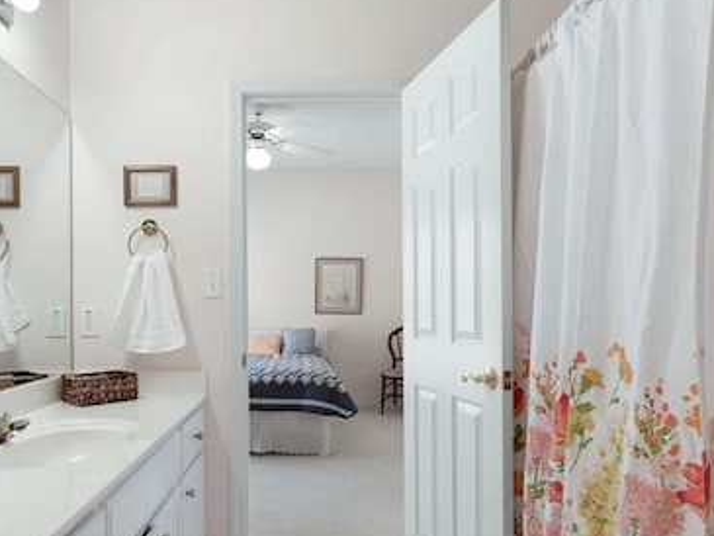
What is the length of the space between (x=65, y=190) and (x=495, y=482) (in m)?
1.96

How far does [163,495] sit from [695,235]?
144 centimetres

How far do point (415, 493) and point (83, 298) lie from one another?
1608 millimetres

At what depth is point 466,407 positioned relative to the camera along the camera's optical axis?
5.72 ft

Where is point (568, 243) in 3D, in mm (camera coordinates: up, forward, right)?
(54, 1427, 533)

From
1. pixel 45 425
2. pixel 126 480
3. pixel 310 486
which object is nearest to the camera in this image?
pixel 126 480

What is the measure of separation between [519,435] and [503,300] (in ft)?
1.49

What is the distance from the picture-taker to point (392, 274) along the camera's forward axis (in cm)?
642

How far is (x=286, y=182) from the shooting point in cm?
641

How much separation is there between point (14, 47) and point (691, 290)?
2.13 metres

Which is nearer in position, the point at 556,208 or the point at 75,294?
the point at 556,208

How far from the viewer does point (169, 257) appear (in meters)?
2.15

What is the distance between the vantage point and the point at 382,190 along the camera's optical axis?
6.50 metres

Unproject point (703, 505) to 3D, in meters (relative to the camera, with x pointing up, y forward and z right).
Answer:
(-0.49, 1.12, 0.70)

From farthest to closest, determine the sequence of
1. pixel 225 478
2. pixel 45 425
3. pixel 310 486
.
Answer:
1. pixel 310 486
2. pixel 225 478
3. pixel 45 425

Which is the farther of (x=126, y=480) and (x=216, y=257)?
(x=216, y=257)

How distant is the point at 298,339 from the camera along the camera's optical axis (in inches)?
231

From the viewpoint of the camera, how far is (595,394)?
1349 millimetres

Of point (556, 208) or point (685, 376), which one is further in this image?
point (556, 208)

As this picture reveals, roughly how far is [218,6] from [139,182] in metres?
0.81

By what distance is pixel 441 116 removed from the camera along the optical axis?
1969 mm

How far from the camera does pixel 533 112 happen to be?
173 cm

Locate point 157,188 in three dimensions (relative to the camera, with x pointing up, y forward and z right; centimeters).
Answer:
(33, 216, -86)
